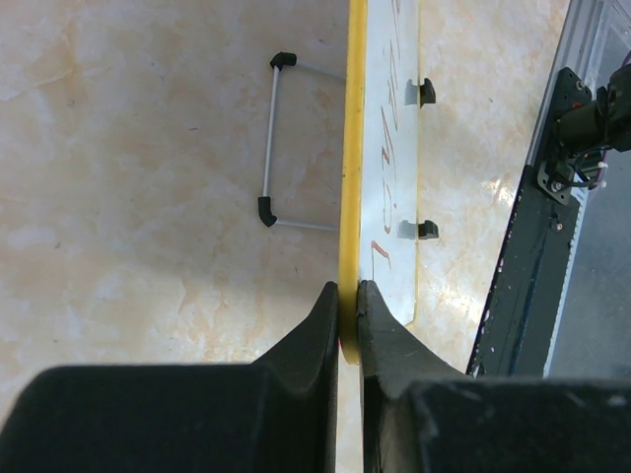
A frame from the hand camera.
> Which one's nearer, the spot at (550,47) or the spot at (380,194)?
the spot at (380,194)
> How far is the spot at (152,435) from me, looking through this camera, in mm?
The depth is 33 mm.
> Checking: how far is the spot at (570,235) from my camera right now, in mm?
553 mm, roughly.
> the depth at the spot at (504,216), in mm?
Estimated at 507 mm.
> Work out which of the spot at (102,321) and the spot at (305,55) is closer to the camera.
the spot at (102,321)
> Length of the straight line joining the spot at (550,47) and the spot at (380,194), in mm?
Just about 572 mm.
